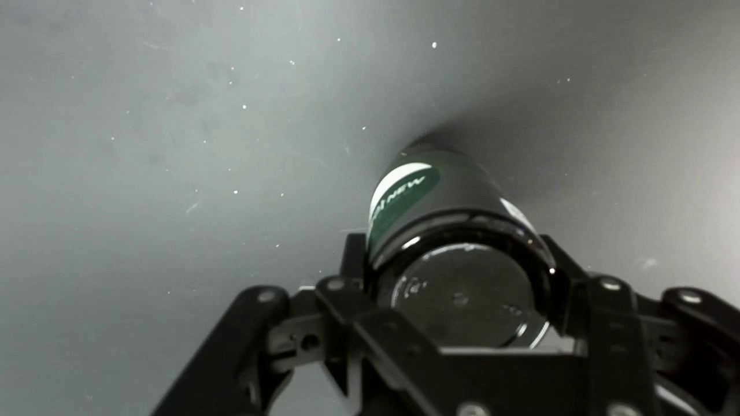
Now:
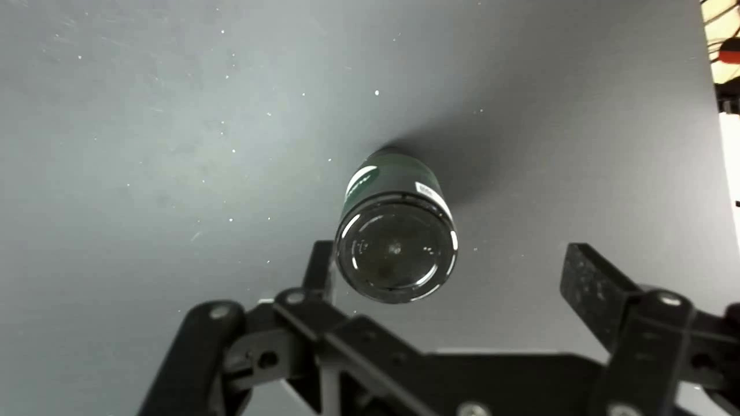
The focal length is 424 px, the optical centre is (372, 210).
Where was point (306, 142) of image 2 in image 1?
[336, 103]
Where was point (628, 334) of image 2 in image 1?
on the gripper
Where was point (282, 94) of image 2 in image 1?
[311, 37]
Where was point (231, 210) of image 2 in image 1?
[237, 180]
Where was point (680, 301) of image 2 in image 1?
on the gripper
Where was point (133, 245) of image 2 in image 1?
[119, 211]
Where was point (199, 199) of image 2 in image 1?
[198, 163]
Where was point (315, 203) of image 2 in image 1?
[340, 180]
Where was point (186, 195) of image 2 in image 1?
[183, 157]
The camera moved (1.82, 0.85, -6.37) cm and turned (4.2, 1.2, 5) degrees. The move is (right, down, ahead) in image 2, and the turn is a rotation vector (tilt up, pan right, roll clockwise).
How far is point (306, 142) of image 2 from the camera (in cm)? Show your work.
In image 1: (336, 103)
Lens distortion: small
Without the rotation = (336, 103) rotated by (-4.2, -1.2, -5) degrees = (320, 139)
Shift in x = 320 - 306 = 14 px
Pixels from centre = 320 - 372 = -52 px
Depth = (focal length · move right - pixels from centre · move ahead) / shift = (424 · 1.82 - (-52) · (-6.37)) / 14 = (771.68 - 331.24) / 14 = 440.44 / 14 = 31.5 cm
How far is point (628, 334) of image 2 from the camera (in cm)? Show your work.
In image 1: it moves with the camera, so can't triangulate
Estimated depth ≈ 9.4 cm
